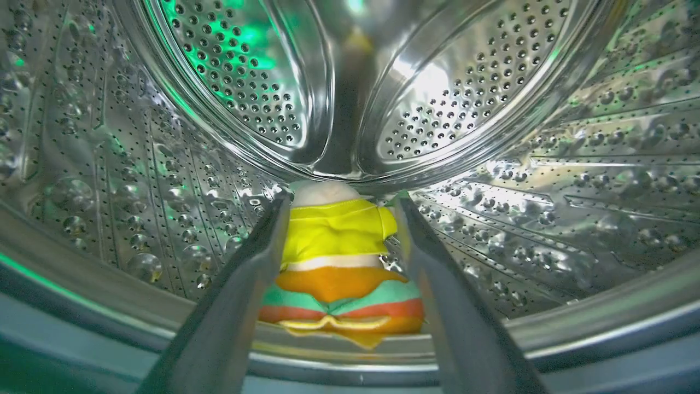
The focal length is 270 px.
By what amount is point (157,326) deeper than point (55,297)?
2.6 centimeters
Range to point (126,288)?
12.5 centimeters
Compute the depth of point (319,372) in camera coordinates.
14.8 centimeters
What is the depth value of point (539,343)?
13.9 centimeters
